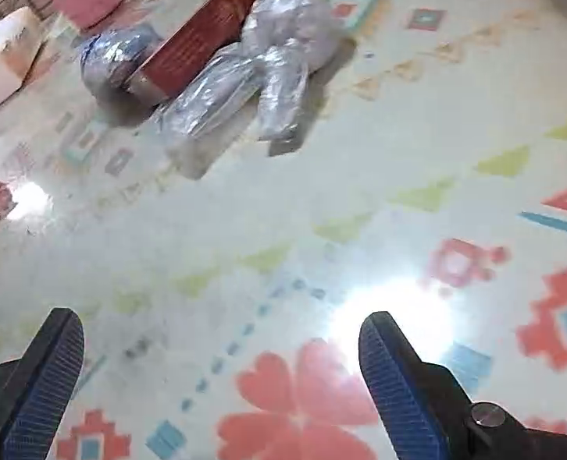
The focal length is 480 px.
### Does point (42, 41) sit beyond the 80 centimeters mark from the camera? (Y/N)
N.

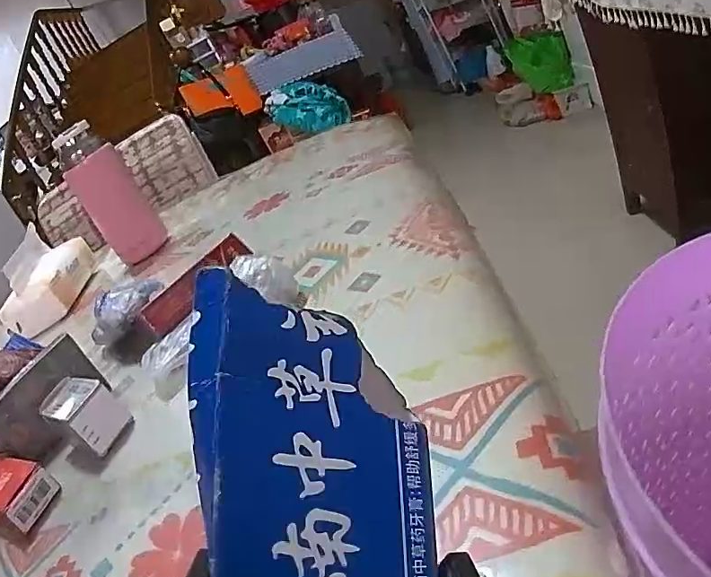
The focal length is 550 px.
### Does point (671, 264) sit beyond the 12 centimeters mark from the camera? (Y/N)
Y.

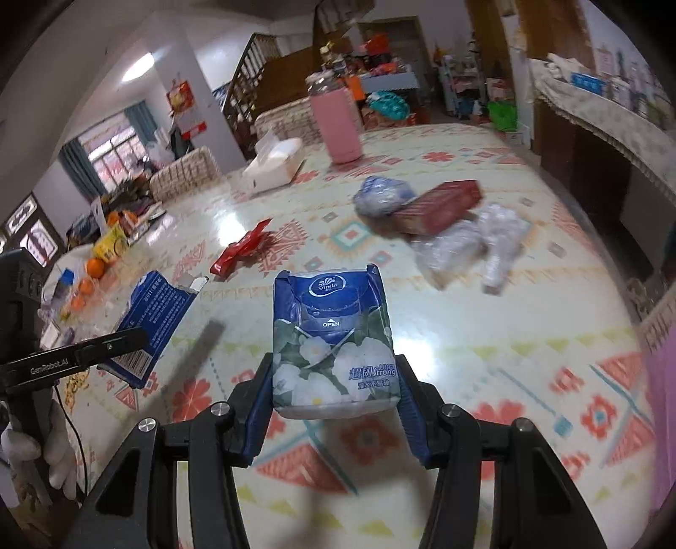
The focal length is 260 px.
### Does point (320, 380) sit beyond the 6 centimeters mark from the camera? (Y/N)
Y.

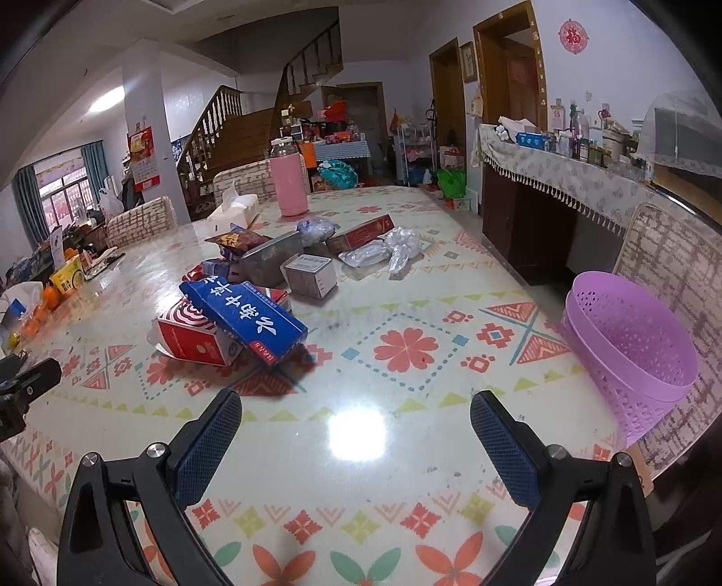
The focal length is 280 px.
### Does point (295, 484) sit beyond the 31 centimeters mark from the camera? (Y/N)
N.

